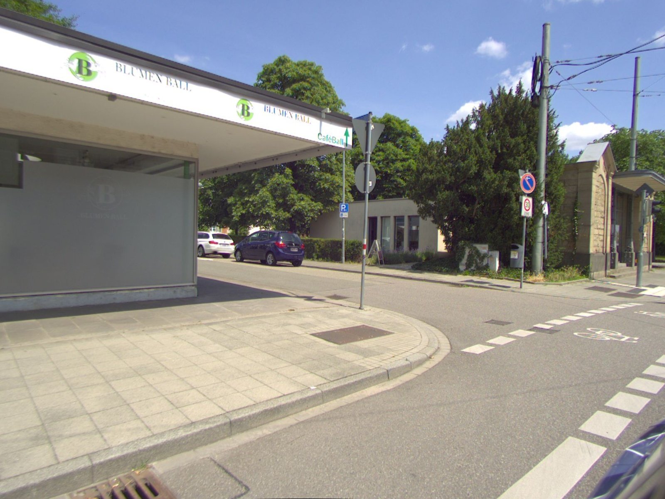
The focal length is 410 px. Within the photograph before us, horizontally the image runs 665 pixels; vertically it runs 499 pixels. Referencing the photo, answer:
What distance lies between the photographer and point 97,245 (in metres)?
6.98

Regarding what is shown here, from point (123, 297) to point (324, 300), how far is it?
152 inches

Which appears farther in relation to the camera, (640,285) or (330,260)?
(330,260)

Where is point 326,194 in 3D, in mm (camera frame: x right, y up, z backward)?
(-403, 3468, -27234)

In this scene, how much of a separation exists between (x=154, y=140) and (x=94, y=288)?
282cm

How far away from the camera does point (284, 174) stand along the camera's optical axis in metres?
26.2

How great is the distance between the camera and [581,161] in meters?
16.7

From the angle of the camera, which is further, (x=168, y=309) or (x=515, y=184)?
(x=515, y=184)

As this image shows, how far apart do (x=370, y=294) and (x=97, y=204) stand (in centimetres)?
620

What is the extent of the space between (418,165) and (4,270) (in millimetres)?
15262

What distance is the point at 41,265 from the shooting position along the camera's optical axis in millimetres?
6392

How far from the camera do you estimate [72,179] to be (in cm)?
666

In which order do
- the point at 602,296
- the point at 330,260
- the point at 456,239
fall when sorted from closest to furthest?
the point at 602,296 < the point at 456,239 < the point at 330,260

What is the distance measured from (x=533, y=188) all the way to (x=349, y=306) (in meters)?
10.1

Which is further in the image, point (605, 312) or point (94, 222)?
point (605, 312)

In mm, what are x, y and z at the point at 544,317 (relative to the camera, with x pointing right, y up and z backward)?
(3888, -1205, -7882)

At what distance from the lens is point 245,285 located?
10.4m

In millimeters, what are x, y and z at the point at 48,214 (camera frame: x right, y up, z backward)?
(-4626, 550, -6442)

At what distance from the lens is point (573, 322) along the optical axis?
7.50 m

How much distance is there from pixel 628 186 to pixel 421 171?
11.1 metres

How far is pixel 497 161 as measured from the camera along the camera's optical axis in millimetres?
17509

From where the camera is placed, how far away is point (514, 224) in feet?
50.2

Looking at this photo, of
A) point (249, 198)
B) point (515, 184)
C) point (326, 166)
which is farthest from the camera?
point (326, 166)
